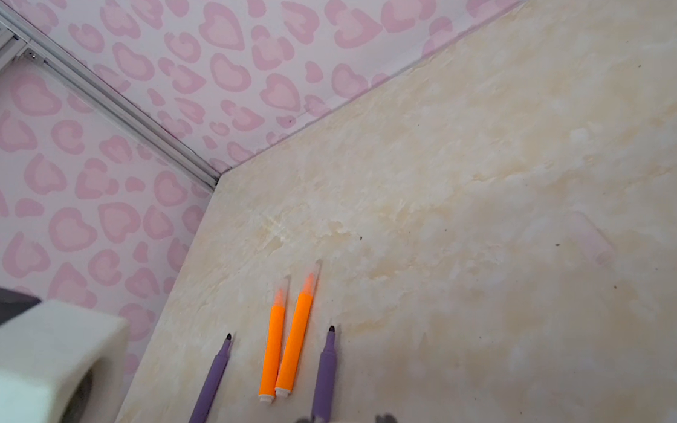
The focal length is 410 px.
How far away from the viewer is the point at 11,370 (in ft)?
0.24

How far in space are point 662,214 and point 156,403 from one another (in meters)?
0.58

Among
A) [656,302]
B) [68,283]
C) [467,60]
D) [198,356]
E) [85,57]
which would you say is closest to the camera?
[656,302]

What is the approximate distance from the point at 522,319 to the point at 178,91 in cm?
68.2

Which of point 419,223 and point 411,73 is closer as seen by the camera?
point 419,223

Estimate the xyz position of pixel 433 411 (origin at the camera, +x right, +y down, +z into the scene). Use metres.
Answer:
(0.068, 0.134, 0.289)

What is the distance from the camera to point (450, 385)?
29.1 cm

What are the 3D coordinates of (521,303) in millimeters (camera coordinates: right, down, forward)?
(130, 61, 287)

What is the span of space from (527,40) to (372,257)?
27.0 centimetres

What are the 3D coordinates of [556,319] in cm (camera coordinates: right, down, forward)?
(14.4, 6.7, 26.7)

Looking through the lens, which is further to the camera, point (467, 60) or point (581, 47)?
point (467, 60)

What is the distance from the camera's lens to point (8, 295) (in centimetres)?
9.4

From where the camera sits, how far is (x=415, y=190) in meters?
0.42

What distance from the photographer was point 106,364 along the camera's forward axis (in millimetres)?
97

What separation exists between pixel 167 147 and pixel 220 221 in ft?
0.74

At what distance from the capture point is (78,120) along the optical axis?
2.423ft

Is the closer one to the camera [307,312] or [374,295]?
[374,295]

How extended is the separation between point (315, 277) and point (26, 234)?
50.7 centimetres

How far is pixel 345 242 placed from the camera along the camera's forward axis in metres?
0.46

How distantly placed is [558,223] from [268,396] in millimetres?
297

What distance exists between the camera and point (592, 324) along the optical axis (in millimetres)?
251

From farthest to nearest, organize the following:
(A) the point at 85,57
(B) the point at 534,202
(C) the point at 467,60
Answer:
(A) the point at 85,57 > (C) the point at 467,60 > (B) the point at 534,202

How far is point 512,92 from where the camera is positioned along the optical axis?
15.83 inches
